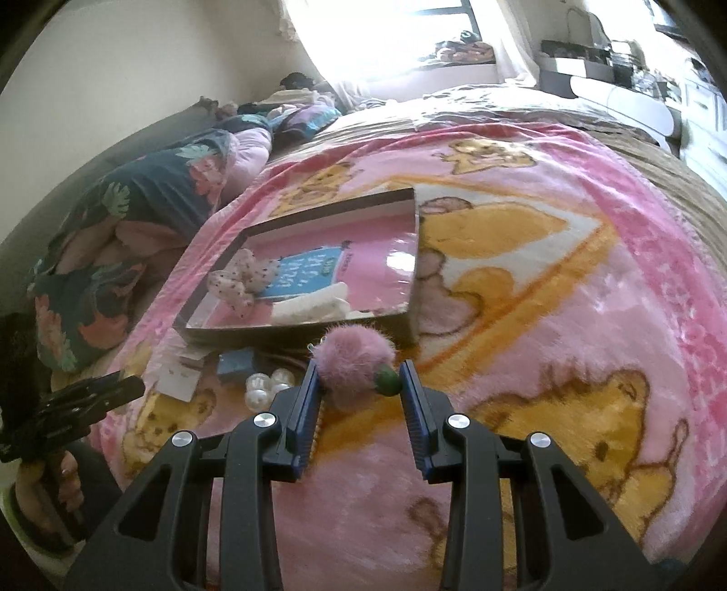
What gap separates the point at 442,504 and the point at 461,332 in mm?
137

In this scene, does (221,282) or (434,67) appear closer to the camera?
(221,282)

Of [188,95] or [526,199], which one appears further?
[188,95]

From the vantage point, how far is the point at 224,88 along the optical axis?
6.066ft

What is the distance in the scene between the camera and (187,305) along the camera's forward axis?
0.34m

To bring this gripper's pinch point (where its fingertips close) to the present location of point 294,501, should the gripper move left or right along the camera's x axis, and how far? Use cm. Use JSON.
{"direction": "left", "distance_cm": 4.8}

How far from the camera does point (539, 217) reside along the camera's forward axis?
11.19 inches

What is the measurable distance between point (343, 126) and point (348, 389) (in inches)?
55.07

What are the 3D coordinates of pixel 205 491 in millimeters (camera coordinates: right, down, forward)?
(-46, 57, 58)

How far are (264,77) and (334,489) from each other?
3.27 meters

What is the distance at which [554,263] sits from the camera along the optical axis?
232mm

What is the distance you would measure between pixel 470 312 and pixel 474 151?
427mm

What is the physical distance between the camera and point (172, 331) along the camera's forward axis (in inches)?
14.76

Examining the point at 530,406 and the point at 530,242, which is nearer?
the point at 530,406

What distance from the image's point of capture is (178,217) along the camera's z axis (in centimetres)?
54.2

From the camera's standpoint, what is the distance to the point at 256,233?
0.45 meters

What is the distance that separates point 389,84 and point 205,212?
251.2 cm

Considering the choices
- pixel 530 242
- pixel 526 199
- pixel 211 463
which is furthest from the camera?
pixel 526 199

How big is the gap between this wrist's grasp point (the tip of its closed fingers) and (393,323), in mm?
85

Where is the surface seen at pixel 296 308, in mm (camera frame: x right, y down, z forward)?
(-57, 9, 244)

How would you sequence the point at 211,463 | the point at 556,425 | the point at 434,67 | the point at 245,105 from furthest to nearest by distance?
the point at 434,67 → the point at 245,105 → the point at 556,425 → the point at 211,463

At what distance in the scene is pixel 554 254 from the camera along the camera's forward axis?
239 millimetres

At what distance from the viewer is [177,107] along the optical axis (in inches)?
56.39

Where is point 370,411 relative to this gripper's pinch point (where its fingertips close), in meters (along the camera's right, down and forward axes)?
(0.006, 0.046, 0.065)

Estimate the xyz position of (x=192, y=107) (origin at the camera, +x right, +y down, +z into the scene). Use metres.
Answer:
(-1.319, -1.504, 1.496)

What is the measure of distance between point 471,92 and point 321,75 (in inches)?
67.85

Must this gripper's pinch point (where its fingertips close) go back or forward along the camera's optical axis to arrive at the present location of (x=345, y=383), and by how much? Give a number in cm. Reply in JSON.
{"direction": "back", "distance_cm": 1.9}
